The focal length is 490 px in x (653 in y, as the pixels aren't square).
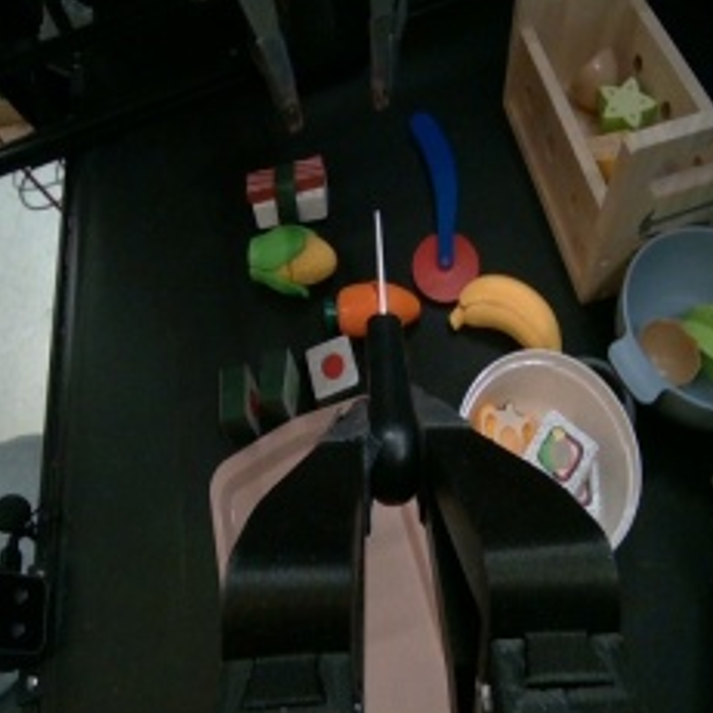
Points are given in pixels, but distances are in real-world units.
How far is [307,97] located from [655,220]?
0.353m

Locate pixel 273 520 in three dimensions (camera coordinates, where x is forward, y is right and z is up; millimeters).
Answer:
(84, -14, -21)

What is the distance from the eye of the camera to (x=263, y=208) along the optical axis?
0.411 metres

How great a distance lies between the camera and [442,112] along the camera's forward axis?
1.556 ft

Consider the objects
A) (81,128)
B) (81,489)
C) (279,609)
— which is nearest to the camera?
(279,609)

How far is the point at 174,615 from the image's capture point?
317 millimetres

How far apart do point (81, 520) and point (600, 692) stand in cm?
37.7

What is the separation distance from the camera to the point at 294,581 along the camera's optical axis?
0.072 m

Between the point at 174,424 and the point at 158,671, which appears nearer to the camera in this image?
the point at 158,671

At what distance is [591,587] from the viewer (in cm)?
7.1

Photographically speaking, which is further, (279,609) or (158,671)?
(158,671)

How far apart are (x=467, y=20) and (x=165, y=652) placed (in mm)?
539

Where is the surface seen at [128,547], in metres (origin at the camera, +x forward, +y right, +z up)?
(0.341, -0.161, -0.101)

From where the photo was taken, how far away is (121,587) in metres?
0.330

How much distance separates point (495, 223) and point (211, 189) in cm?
27.6

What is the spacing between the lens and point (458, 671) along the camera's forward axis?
10.1 cm

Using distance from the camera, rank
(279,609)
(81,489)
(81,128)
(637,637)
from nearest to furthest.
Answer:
(279,609)
(637,637)
(81,489)
(81,128)

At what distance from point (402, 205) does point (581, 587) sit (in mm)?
379

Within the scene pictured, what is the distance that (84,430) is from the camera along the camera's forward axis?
1.267 feet

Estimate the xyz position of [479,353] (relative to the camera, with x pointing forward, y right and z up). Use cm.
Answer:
(35.8, 9.2, 0.2)

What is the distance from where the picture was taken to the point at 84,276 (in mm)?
461
